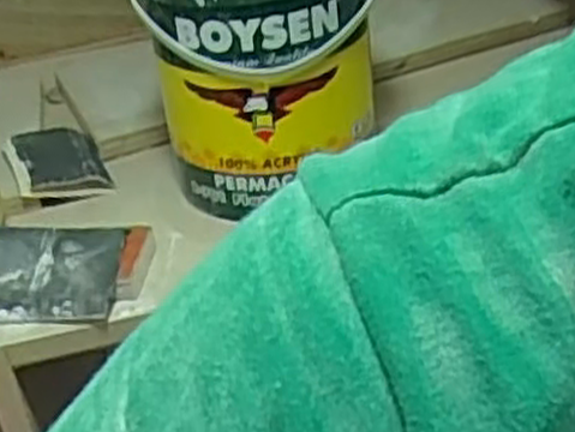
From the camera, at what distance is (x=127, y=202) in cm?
74.4

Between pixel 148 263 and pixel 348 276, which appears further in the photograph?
pixel 148 263

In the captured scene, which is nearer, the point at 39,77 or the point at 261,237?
the point at 261,237

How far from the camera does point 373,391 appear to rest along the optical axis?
17.8 centimetres

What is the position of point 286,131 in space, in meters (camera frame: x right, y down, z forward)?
(-0.001, -0.060, 0.677)

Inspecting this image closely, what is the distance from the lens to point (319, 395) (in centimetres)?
18.0

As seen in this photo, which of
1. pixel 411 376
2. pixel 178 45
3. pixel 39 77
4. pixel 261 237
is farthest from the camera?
pixel 39 77

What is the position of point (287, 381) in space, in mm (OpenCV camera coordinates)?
(0, 31, 183)

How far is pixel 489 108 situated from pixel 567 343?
0.187ft

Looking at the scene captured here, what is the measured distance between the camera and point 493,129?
200mm

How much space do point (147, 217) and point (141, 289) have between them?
0.283ft

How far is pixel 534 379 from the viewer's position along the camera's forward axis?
0.576 feet

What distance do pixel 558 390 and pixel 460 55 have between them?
786 mm

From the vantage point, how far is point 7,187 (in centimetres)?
77.3

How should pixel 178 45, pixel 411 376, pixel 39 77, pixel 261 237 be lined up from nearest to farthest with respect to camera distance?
1. pixel 411 376
2. pixel 261 237
3. pixel 178 45
4. pixel 39 77

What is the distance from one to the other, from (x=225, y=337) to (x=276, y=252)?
0.02 metres

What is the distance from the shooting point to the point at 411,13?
39.26 inches

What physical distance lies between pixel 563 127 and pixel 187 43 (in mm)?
464

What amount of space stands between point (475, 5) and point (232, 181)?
482 millimetres

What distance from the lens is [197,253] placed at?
706 mm

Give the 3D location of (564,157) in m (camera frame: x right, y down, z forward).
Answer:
(0.054, -0.011, 0.187)

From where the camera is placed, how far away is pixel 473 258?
186mm

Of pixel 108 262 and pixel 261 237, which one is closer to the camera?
pixel 261 237
